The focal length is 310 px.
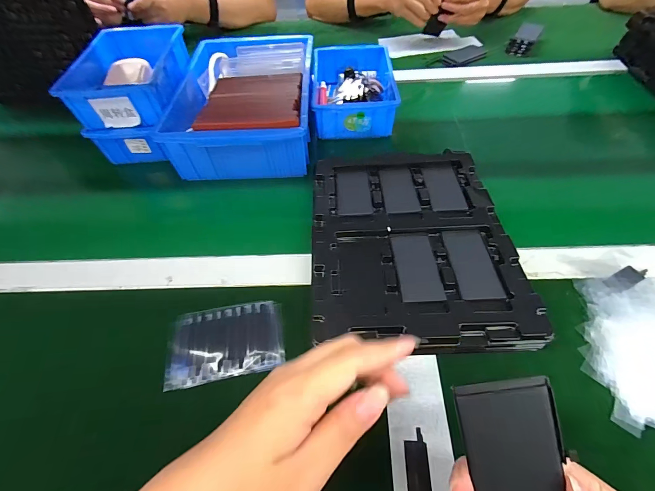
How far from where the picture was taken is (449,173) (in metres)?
0.411

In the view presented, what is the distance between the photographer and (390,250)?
1.125 feet

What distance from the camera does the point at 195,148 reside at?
1.387 ft

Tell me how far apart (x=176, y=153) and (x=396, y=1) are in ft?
1.796

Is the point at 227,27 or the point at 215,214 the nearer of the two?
the point at 227,27

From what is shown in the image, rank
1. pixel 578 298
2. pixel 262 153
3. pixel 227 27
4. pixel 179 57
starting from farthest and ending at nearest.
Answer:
1. pixel 227 27
2. pixel 179 57
3. pixel 262 153
4. pixel 578 298

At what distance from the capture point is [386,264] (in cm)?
33.3

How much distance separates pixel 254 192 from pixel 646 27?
1015mm

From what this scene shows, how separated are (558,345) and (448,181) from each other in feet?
0.725

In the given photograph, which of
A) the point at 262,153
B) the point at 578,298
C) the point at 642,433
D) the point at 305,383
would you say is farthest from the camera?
the point at 262,153

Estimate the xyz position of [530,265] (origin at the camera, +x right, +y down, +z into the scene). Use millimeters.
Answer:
(233, 23, 350)

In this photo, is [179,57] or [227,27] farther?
[227,27]

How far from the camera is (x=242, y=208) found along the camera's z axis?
1089mm

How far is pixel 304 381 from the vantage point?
0.510ft

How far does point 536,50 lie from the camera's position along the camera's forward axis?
0.650 meters

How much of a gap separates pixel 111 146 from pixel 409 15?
0.615 meters

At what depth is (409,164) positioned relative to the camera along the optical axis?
1.413 ft

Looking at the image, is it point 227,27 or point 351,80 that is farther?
point 227,27

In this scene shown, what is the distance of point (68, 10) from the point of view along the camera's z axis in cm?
48.4

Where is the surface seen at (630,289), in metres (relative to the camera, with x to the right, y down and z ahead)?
(0.323, 0.046, 0.325)

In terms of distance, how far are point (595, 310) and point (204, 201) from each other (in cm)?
102.0

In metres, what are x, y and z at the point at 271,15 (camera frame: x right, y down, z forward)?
(-0.149, -0.610, 0.808)

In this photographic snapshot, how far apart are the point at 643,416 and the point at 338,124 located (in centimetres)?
47.9
